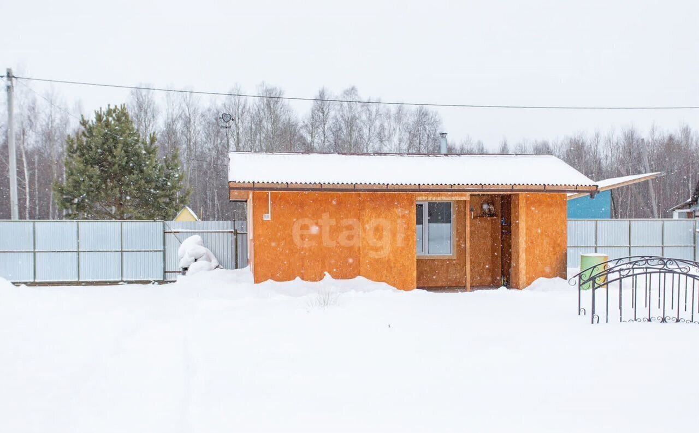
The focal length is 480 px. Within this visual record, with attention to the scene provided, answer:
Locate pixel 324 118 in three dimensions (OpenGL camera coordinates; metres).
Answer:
(-1.94, 7.65, -37.69)

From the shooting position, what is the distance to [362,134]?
38.7m

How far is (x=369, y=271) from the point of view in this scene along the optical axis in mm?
10828

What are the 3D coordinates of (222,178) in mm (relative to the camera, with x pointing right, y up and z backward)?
(-9499, 2860, -36031)

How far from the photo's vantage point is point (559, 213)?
11.5 m

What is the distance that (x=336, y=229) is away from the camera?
10.8m

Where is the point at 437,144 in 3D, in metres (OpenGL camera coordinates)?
(7.44, 6.08, -40.62)

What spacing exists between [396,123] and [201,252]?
97.9 feet

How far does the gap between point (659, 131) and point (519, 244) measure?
4216cm

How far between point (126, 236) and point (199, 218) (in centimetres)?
1893

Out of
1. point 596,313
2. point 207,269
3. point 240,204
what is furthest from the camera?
point 240,204

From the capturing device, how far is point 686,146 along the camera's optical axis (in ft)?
139

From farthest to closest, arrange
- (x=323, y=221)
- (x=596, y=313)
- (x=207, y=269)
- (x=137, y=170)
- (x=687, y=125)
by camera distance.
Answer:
(x=687, y=125) → (x=137, y=170) → (x=207, y=269) → (x=323, y=221) → (x=596, y=313)

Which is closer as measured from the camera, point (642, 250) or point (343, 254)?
point (343, 254)

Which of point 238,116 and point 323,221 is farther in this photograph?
point 238,116

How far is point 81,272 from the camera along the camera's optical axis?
44.2 ft

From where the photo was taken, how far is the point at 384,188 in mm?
10492

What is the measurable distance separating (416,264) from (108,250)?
866 centimetres

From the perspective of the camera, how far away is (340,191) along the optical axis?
1040cm

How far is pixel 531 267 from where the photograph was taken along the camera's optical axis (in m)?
11.3

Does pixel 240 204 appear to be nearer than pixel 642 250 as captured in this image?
No

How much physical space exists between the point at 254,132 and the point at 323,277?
1049 inches

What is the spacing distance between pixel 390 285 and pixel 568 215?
13382 millimetres
